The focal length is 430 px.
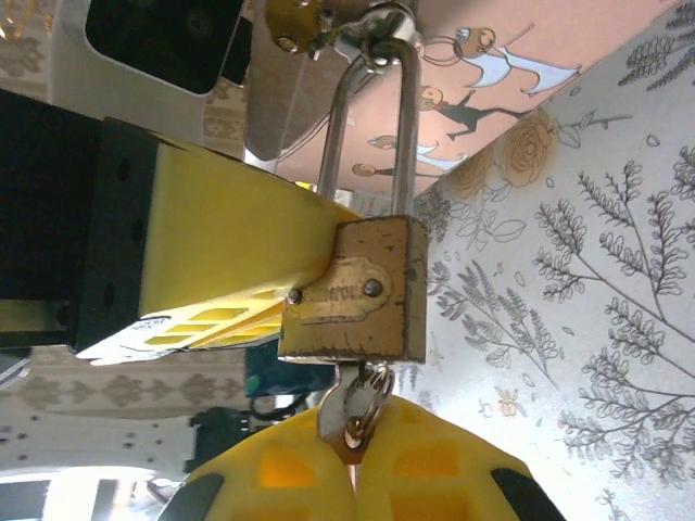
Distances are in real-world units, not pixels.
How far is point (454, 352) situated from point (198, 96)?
0.15 metres

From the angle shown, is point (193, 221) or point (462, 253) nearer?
point (193, 221)

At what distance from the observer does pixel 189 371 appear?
799 millimetres

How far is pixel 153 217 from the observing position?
0.269 feet

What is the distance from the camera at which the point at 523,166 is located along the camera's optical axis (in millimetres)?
161

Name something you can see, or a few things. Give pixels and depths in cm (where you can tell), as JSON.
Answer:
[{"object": "padlock", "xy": [352, 289], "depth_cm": 7.9}, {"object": "key", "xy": [363, 407], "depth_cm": 8.2}, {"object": "pink picture-lidded box", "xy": [512, 53]}]

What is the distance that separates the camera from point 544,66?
0.13m

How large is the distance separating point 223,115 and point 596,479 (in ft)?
2.35

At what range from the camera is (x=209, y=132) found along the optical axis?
706 mm

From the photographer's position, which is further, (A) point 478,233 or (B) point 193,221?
(A) point 478,233

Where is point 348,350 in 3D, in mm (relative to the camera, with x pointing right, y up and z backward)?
(0, -16, -78)

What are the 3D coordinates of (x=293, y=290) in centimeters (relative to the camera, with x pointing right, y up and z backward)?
(-1.2, -0.6, -8.8)

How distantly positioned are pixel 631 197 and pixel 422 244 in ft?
0.25

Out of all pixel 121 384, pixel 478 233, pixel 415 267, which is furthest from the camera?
pixel 121 384

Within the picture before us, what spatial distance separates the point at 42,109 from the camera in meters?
0.09

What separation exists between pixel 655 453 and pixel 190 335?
12.0 centimetres

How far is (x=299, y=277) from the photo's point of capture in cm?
8.0

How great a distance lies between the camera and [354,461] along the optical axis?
0.214 feet
